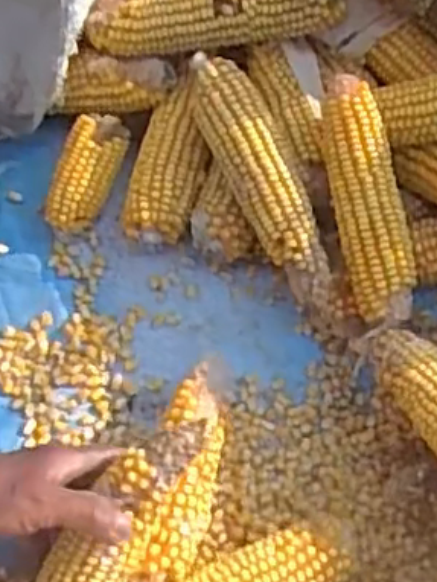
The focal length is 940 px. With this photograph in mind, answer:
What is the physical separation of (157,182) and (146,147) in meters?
0.042

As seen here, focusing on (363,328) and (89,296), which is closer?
(363,328)

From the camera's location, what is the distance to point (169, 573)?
1.872 ft

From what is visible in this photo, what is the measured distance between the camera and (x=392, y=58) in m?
0.655

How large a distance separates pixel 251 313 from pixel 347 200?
0.113 meters

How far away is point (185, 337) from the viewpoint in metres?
0.655

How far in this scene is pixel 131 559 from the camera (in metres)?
0.540

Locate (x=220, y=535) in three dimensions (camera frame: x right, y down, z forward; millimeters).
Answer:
(1, 157, 604)

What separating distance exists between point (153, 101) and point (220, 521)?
0.972ft

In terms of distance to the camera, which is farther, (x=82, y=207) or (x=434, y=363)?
(x=82, y=207)

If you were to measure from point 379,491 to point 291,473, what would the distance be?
59 mm

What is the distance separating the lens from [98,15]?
0.669 metres

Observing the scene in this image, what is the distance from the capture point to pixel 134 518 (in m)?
0.527

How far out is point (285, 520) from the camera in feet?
1.988

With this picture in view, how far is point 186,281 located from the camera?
2.180ft

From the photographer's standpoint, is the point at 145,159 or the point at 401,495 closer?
the point at 401,495

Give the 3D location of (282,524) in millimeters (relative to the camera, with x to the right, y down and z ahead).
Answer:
(41, 150, 603)

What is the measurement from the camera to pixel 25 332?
0.666 metres

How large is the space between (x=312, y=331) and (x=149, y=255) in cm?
12.7

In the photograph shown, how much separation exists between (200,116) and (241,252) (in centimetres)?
9.6

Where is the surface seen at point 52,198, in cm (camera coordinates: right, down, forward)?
(-11.6, -6.5, 67.2)
